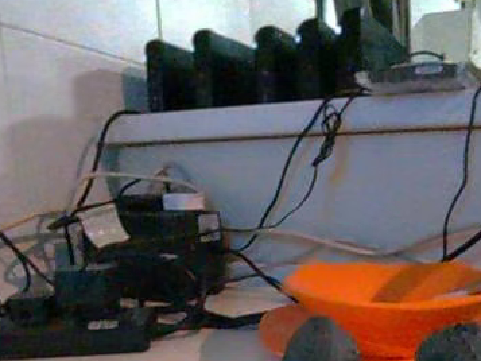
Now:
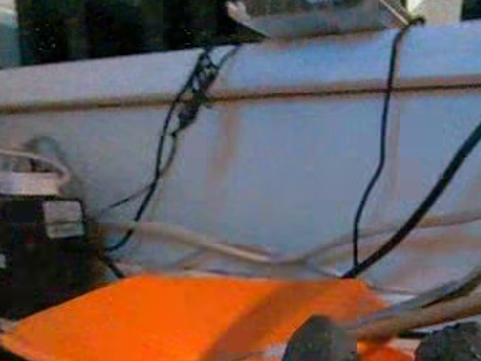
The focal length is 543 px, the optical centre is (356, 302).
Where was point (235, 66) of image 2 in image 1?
[350, 112]
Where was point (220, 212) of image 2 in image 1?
[332, 219]
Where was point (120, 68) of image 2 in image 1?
[252, 113]
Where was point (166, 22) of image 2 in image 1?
[275, 76]
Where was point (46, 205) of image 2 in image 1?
[200, 217]
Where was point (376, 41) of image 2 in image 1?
[459, 96]
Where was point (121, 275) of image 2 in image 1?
[257, 269]
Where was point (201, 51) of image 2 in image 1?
[322, 101]
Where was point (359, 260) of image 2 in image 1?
[448, 250]
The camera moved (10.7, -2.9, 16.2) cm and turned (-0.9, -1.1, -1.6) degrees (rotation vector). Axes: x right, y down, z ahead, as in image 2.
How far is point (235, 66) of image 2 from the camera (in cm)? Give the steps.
Match in image 1: (350, 112)
Lens distortion: small
With the camera's turn undone = (350, 112) rotated by (0.9, 1.1, 1.6) degrees = (366, 102)
Parallax in x = 366 - 235 = 131 px
Pixels from centre = 366 - 356 = 10 px
Depth = (focal length * move right - pixels from centre * move ahead) / parallax = (543 * 10.7 - 10 * 16.2) / 131 = (5810.1 - 162) / 131 = 5648.1 / 131 = 43.1 cm
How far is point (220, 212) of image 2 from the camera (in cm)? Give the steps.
Match in image 1: (332, 219)
Lens distortion: small
With the camera's turn undone = (332, 219) rotated by (0.9, 1.1, 1.6) degrees = (345, 210)
Parallax in x = 345 - 220 = 125 px
Pixels from centre = 345 - 356 = -11 px
Depth = (focal length * move right - pixels from centre * move ahead) / parallax = (543 * 10.7 - (-11) * 16.2) / 125 = (5810.1 - (-178.2)) / 125 = 5988.3 / 125 = 47.9 cm
